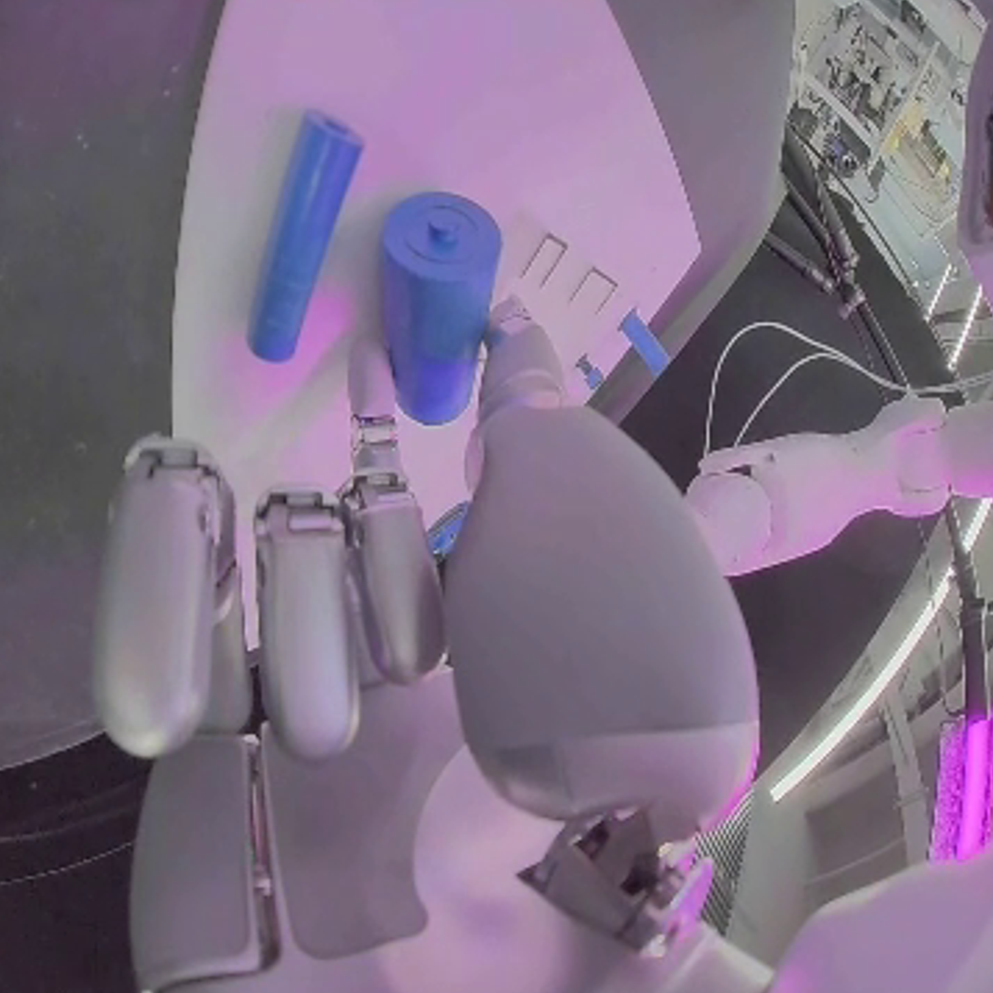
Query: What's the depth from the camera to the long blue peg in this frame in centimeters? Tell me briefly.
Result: 7.2cm from the camera.
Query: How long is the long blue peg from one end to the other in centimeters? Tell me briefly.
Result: Estimated 4.8cm.
